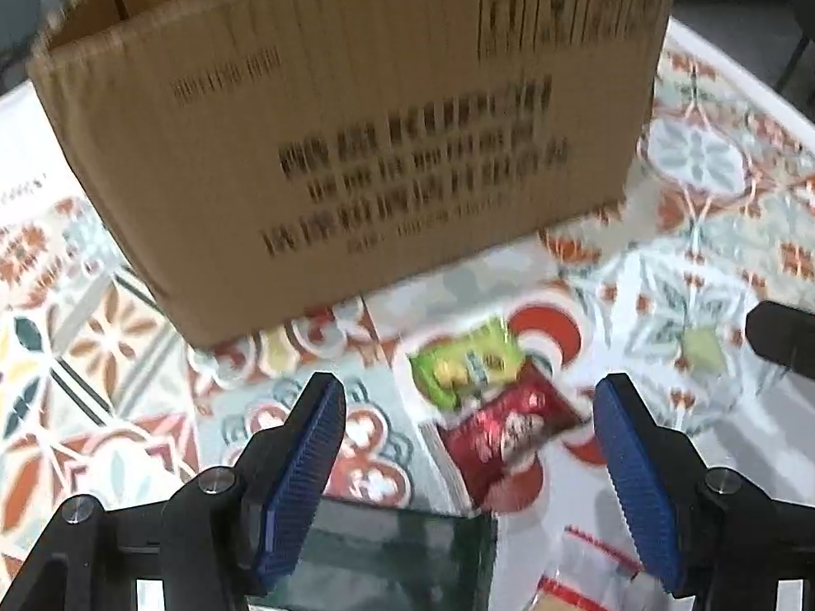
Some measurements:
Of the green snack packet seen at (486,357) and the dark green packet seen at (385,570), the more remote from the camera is the green snack packet.
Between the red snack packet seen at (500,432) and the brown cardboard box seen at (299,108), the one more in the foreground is the brown cardboard box.
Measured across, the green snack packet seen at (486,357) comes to 25 mm.
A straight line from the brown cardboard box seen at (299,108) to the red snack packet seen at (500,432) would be 130 mm long.
